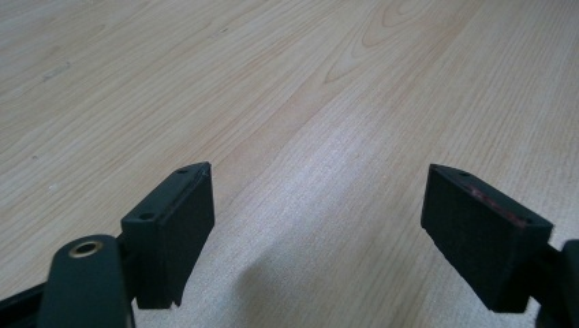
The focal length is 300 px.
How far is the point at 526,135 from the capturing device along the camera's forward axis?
142 mm

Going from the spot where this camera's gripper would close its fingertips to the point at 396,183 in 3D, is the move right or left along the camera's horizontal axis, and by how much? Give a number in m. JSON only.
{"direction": "right", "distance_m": 0.038}

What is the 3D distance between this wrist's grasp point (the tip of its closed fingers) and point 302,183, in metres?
0.025

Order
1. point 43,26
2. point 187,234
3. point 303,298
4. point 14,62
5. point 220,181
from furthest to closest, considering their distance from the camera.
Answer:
1. point 43,26
2. point 14,62
3. point 220,181
4. point 303,298
5. point 187,234

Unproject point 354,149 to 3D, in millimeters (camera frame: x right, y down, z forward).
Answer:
(32, -7, 147)

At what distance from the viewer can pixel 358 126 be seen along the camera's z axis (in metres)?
0.156

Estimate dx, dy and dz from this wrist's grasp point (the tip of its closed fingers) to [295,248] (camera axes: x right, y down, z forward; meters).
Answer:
(-0.007, 0.026, 0.006)

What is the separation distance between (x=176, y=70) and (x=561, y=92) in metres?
0.231

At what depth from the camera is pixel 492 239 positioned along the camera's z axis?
0.223 feet

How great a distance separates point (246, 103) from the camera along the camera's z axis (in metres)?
0.177

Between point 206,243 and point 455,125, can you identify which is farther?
point 455,125

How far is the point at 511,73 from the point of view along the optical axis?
0.170 meters

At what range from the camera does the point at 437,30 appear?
20.4 cm

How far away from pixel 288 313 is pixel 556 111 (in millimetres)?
163

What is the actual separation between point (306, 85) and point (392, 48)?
0.066 m

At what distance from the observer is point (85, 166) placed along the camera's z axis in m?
0.159

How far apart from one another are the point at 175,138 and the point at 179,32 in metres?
0.124

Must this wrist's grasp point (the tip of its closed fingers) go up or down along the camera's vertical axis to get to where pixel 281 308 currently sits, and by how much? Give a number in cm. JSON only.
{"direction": "down", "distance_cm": 4.4}

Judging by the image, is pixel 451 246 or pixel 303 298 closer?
pixel 451 246

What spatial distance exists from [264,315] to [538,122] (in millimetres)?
157

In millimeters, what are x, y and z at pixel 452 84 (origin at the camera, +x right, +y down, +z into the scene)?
(94, -46, 169)

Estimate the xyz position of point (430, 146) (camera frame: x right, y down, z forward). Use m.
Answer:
(0.068, -0.008, 0.143)

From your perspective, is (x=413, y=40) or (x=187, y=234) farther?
(x=413, y=40)

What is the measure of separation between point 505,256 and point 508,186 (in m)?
0.078

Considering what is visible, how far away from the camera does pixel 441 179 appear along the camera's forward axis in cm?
8.6

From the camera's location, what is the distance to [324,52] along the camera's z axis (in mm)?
201

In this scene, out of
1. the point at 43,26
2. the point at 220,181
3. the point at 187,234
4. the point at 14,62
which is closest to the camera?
the point at 187,234
